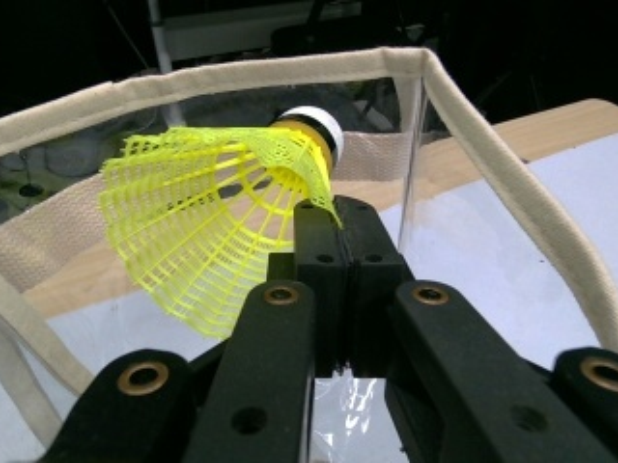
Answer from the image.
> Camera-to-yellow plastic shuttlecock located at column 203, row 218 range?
162 millimeters.
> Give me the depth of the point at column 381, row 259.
87 millimeters.
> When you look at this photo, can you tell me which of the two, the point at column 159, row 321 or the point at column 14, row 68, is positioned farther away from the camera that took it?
The point at column 14, row 68.
